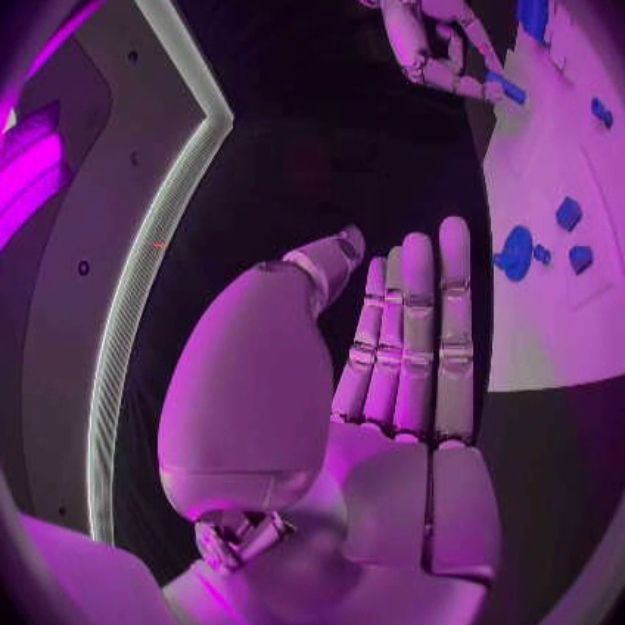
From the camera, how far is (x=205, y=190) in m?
1.267

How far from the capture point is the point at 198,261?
1.062 m

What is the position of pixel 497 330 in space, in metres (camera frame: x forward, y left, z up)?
(0.241, -0.300, -0.027)

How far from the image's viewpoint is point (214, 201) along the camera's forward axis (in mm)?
1162

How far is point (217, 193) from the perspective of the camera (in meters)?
1.174

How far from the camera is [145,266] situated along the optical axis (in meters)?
1.159

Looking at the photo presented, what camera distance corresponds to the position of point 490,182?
26.9 cm

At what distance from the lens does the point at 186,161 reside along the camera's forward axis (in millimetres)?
1290

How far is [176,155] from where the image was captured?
48.03 inches

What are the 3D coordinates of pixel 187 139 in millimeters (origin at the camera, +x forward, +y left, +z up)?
(1267, 1070, 1162)

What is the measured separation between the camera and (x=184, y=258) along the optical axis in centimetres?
113.3

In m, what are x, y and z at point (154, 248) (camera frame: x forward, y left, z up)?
(1.195, 1.181, 0.371)
